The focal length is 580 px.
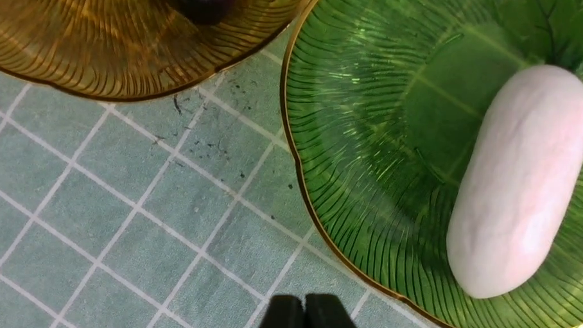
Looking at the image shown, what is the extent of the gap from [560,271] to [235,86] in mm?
212

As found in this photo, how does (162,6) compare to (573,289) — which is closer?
(573,289)

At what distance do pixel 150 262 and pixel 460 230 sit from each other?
178 millimetres

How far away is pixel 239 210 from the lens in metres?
0.342

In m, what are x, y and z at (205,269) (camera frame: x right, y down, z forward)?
(-0.051, 0.063, 0.343)

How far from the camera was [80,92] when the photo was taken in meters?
0.319

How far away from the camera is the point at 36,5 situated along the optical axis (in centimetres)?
35.8

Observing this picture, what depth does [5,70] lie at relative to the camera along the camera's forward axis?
1.054 feet

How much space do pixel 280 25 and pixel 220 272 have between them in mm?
145

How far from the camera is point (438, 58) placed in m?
0.349

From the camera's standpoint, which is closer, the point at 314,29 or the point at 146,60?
the point at 314,29

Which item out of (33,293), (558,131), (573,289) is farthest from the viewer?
(33,293)

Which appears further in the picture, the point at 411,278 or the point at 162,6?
the point at 162,6

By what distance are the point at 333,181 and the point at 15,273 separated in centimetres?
19.8

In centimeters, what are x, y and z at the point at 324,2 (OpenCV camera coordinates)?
(1.8, -8.8, 32.2)

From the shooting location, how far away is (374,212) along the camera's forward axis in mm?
337

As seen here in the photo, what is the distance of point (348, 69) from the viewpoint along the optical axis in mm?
344

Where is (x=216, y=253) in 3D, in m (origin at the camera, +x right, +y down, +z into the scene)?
(-0.044, 0.053, 0.342)

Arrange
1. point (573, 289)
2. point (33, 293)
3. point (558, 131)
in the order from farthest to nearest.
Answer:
point (33, 293), point (573, 289), point (558, 131)

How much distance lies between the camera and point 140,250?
0.345m

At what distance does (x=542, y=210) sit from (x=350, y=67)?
0.433 feet

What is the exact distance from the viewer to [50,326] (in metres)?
0.342

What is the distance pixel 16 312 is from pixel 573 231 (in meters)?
0.329
